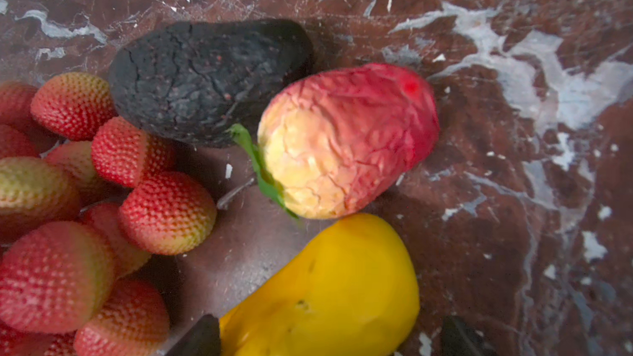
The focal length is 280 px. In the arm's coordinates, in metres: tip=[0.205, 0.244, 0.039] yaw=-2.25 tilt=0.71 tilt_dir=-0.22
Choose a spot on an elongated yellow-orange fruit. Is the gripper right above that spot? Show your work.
Elongated yellow-orange fruit: at (318, 305)
Spot straight below the gripper: (324, 328)
Offset right in the picture ≈ 0.001 m
Offset up in the picture ≈ 0.008 m
Picture right, in the arm's axes = (cos(yaw), sin(yaw)) = (cos(-2.25), sin(-2.25)) = (-0.628, -0.778)
Picture up, in the arm's axes = (-sin(yaw), cos(yaw)) = (0.778, -0.628)
Move = offset right * picture right + offset up * picture up = 0.001 * (-0.628, -0.778) + 0.008 * (0.778, -0.628) = (0.006, -0.006) m
New position = tip + move = (0.205, 0.244) + (0.006, -0.006) = (0.211, 0.238) m
Distance to move = sqrt(0.006^2 + (-0.006)^2) = 0.008 m
Lined up (within 0.02 m)? 0.008 < 0.02, so yes
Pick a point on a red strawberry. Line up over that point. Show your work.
Red strawberry: at (350, 140)
Spot straight below the gripper: (324, 328)
Offset right in the picture ≈ 0.014 m
Offset up in the picture ≈ 0.056 m
Picture right, in the arm's axes = (cos(yaw), sin(yaw)) = (cos(-2.25), sin(-2.25)) = (-0.628, -0.778)
Picture up, in the arm's axes = (-sin(yaw), cos(yaw)) = (0.778, -0.628)
Move = offset right * picture right + offset up * picture up = 0.014 * (-0.628, -0.778) + 0.056 * (0.778, -0.628) = (0.035, -0.046) m
New position = tip + move = (0.205, 0.244) + (0.035, -0.046) = (0.240, 0.198) m
Distance to move = sqrt(0.035^2 + (-0.046)^2) = 0.058 m
Lined up already (within 0.02 m)? 0.058 >= 0.02, so no
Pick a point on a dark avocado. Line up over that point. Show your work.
Dark avocado: at (210, 79)
Spot straight below the gripper: (324, 328)
Offset right in the picture ≈ -0.039 m
Offset up in the picture ≈ 0.082 m
Picture right, in the arm's axes = (cos(yaw), sin(yaw)) = (cos(-2.25), sin(-2.25)) = (-0.628, -0.778)
Picture up, in the arm's axes = (-sin(yaw), cos(yaw)) = (0.778, -0.628)
Move = offset right * picture right + offset up * picture up = -0.039 * (-0.628, -0.778) + 0.082 * (0.778, -0.628) = (0.088, -0.021) m
New position = tip + move = (0.205, 0.244) + (0.088, -0.021) = (0.293, 0.223) m
Distance to move = sqrt(0.088^2 + (-0.021)^2) = 0.090 m
Lined up already (within 0.02 m)? 0.090 >= 0.02, so no
